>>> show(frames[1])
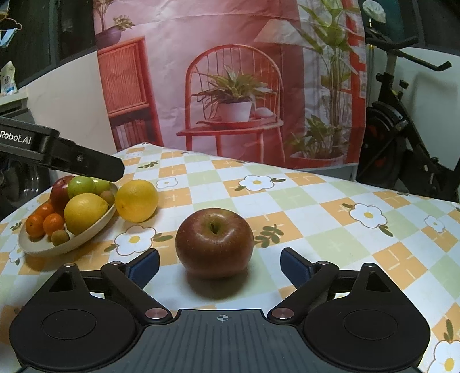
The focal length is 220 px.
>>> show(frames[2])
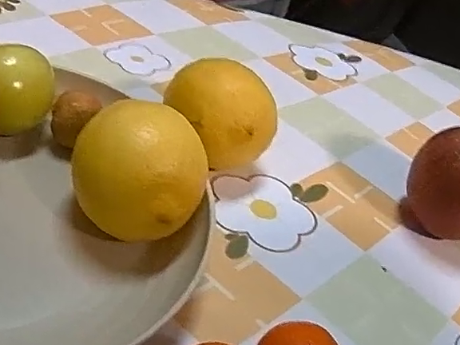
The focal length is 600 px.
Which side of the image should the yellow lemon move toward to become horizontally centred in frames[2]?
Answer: right
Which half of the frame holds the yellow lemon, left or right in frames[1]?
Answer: left
